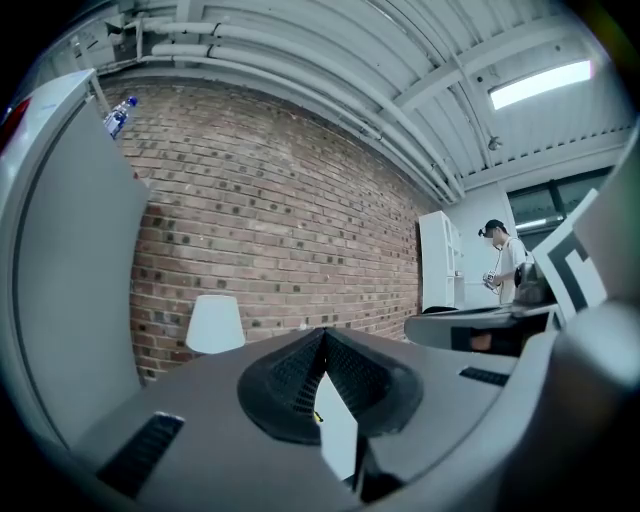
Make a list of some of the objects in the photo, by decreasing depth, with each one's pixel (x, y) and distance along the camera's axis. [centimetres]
white cabinet: [441, 253]; 124.3 cm
white lamp: [215, 327]; 40.3 cm

